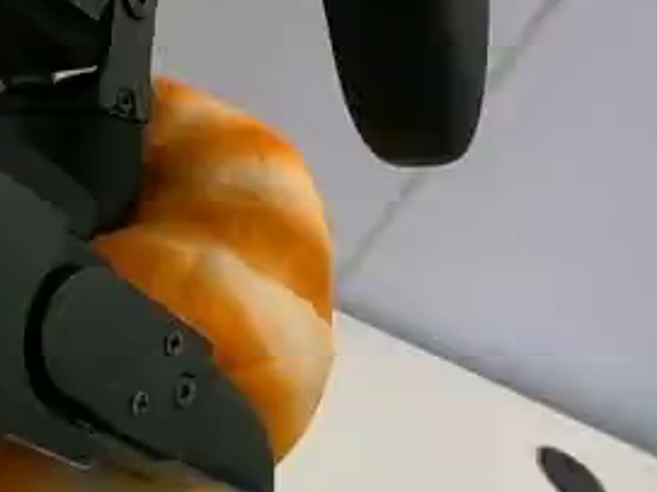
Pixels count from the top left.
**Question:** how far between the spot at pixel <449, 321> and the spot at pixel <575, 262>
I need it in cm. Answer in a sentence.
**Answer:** The spot at pixel <449, 321> and the spot at pixel <575, 262> are 9.4 cm apart.

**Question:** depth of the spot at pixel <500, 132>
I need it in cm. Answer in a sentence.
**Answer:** Looking through the camera, the spot at pixel <500, 132> is about 58.2 cm away.

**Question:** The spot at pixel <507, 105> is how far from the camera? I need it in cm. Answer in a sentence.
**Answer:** Looking through the camera, the spot at pixel <507, 105> is about 57.3 cm away.

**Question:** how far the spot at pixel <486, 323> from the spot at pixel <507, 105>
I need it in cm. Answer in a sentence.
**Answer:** Going straight from the spot at pixel <486, 323> to the spot at pixel <507, 105> covers 16.6 cm.

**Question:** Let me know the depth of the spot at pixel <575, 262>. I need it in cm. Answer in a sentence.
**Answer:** Measured from the camera, the spot at pixel <575, 262> is 65.4 cm away.

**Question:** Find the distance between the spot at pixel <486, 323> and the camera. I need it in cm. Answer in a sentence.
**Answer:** The distance between the camera and the spot at pixel <486, 323> comes out to 66.6 cm.

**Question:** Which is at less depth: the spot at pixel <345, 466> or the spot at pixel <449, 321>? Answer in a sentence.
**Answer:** Weighing the spot at pixel <345, 466> against the spot at pixel <449, 321> for camera distance, the nearer is the spot at pixel <345, 466>.

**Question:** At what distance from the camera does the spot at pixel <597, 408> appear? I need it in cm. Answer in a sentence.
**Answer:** The camera sees the spot at pixel <597, 408> at a depth of 73.9 cm.

